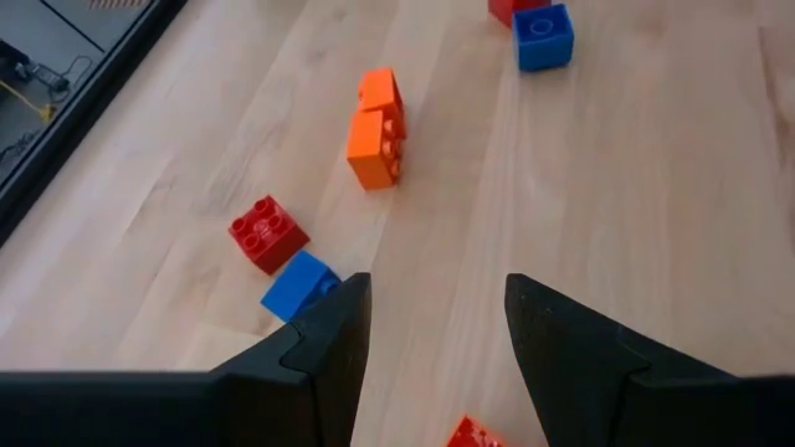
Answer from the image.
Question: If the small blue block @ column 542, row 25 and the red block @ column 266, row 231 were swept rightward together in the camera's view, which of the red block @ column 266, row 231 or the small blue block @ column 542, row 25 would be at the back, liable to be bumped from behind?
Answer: the red block

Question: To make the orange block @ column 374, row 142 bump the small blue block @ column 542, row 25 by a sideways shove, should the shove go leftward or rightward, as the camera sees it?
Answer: rightward

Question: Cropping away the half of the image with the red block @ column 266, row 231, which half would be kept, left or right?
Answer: right

